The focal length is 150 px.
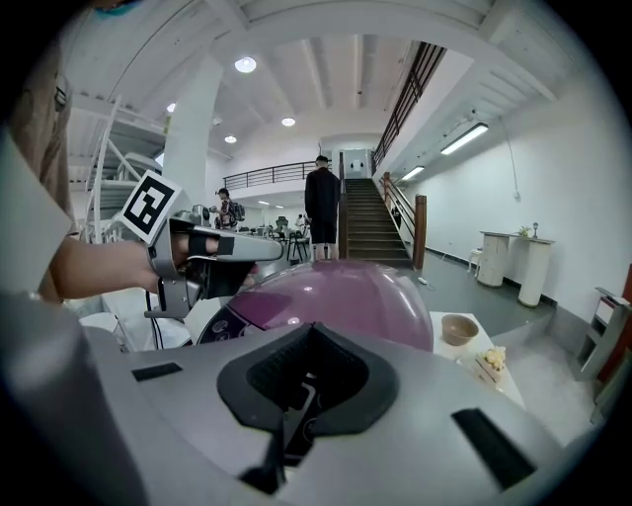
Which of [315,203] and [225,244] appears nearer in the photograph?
[225,244]

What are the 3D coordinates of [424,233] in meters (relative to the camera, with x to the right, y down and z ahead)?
(1.849, -0.293, 2.220)

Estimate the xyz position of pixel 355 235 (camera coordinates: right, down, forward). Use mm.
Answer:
(907, -344, 3310)

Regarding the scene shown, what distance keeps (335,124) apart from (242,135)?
15.374ft

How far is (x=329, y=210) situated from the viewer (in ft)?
6.266

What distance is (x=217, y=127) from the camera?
4737mm

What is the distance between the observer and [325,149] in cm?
656.2

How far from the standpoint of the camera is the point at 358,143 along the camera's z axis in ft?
20.085

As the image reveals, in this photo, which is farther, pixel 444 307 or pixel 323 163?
pixel 323 163

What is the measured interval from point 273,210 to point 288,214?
883 millimetres

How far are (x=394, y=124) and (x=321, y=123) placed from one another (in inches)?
164.28

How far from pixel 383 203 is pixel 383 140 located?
7.127 feet

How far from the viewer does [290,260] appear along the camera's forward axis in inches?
130.82

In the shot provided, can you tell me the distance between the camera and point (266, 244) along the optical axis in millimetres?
156

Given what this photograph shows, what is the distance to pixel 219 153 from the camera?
19.038ft

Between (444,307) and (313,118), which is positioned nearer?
(444,307)

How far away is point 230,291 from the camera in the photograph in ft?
0.626

